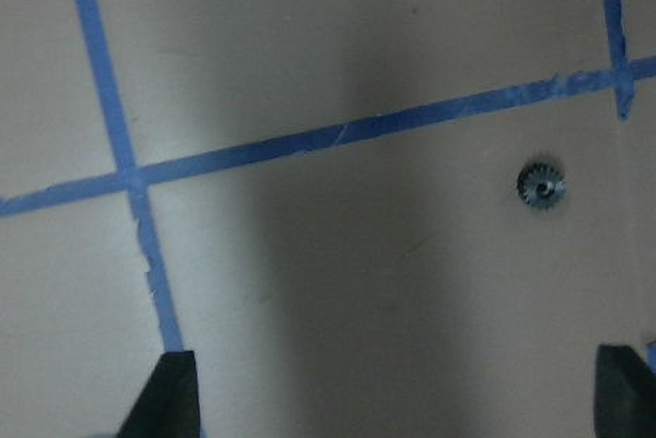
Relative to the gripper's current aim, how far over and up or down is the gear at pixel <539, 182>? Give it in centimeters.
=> right 8.4 centimetres, up 1.2 centimetres
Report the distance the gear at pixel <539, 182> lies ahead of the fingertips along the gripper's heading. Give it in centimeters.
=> 16.4 centimetres
